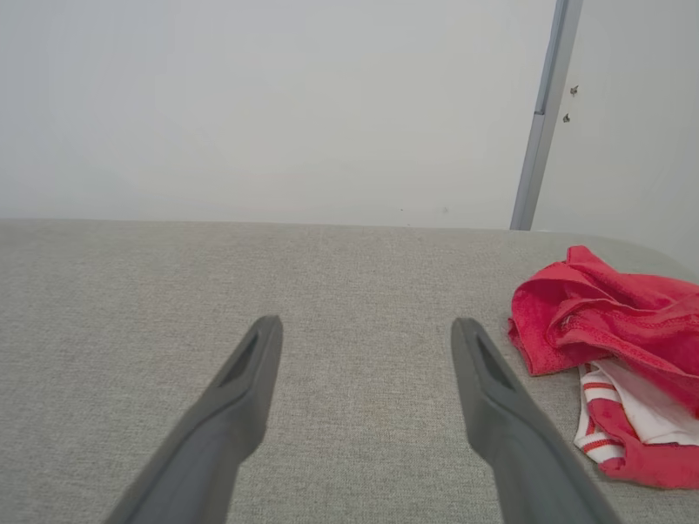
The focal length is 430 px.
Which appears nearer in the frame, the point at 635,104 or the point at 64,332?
the point at 64,332

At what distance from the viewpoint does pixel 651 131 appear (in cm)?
62.5

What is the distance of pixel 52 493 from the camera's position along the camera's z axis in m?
0.200

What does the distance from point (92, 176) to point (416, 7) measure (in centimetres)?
49.5

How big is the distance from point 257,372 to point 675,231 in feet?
2.768

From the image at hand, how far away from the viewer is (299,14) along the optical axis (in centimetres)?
50.7

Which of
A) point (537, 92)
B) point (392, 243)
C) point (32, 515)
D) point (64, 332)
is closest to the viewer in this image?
point (32, 515)

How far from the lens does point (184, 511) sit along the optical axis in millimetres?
64

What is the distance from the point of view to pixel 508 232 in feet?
1.440

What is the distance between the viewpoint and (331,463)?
8.27 inches

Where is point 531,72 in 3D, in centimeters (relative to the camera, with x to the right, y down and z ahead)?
(23.6, -24.5, 54.0)

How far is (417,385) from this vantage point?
0.249 metres

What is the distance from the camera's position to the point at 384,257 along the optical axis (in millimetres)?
377

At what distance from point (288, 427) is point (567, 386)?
0.163 metres

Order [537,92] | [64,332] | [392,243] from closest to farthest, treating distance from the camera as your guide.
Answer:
[64,332]
[392,243]
[537,92]

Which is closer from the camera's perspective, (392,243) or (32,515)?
(32,515)

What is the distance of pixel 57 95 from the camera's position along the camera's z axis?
55.7 cm

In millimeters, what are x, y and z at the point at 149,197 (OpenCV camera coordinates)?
(-291, -94, 626)

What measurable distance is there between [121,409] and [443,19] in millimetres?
525

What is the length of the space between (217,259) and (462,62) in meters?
0.397

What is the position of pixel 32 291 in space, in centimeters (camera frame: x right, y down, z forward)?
(-24.7, 2.3, 33.4)

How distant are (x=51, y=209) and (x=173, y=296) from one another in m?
0.452

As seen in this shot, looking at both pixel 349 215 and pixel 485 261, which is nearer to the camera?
pixel 485 261
